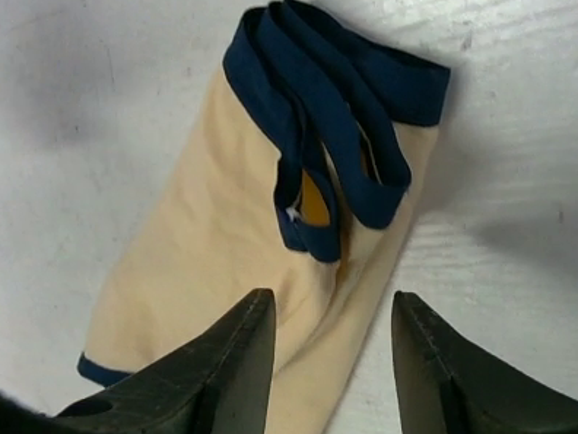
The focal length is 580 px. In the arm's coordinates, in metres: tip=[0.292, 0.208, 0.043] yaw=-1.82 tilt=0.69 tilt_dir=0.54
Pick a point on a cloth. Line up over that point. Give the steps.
Cloth: pixel (289, 198)
Going straight down, the gripper lands at: (369, 255)
Gap right in the image ≈ -0.016 m
Gap up in the image ≈ 0.021 m
Image right, in the arm's axes = (cos(yaw), sin(yaw)) = (cos(-1.82), sin(-1.82)) = (-0.247, -0.969)
Image up, in the arm's axes = (-sin(yaw), cos(yaw)) = (0.969, -0.247)
Move = gap right × image right + gap up × image up = -0.016 × (-0.247, -0.969) + 0.021 × (0.969, -0.247) = (0.024, 0.010) m
Target = tip + move = (0.292, 0.208) + (0.024, 0.010) = (0.316, 0.218) m
Distance to move = √(0.024² + 0.010²) = 0.026 m
Lined up to begin with (within 0.02 m)? 0.026 ≥ 0.02, so no
